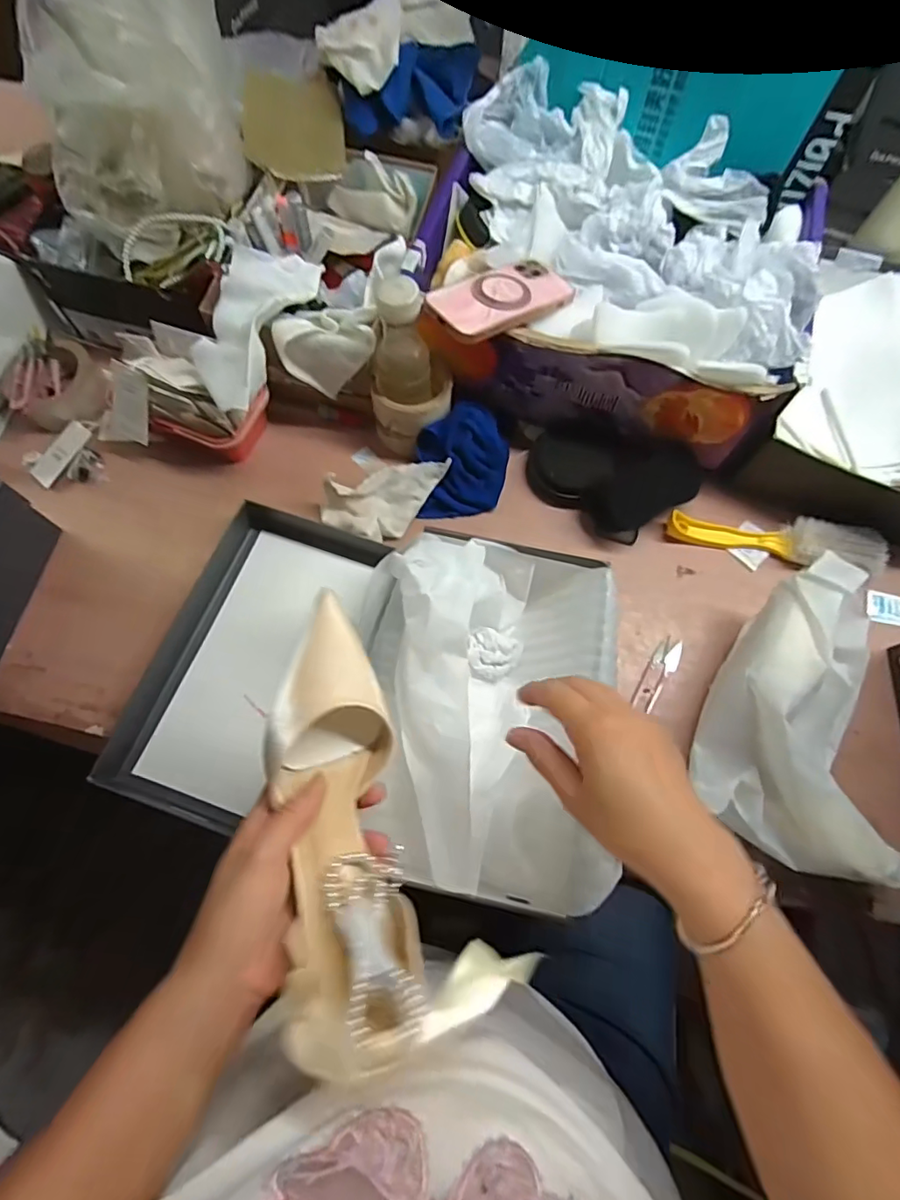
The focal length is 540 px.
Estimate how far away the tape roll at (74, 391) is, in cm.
64.0
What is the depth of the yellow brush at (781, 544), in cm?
58.5
